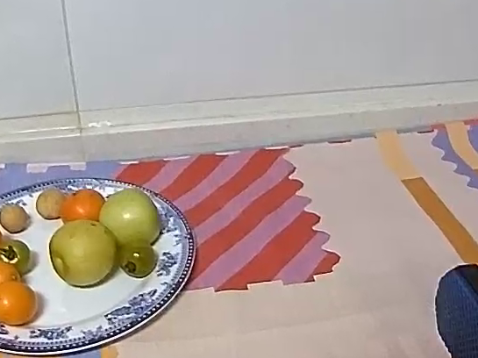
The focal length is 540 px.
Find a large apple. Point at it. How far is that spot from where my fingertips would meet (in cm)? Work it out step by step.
Where the fingertips would meet: pixel (212, 256), depth ~ 13.1 cm
Large apple: pixel (81, 249), depth ~ 36.6 cm
Ahead = object depth - fingertip depth = 36.6 - 13.1 = 23.5 cm
Right of the fingertips ~ -9.4 cm
Down from the fingertips ~ 6.0 cm
Distance = sqrt(ahead**2 + right**2 + down**2) = sqrt(23.5**2 + (-9.4)**2 + 6.0**2) = 26.0 cm
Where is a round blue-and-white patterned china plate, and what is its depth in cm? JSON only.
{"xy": [76, 317], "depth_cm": 35.2}
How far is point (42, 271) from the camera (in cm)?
40.0
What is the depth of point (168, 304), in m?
0.368
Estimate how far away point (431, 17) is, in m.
0.534
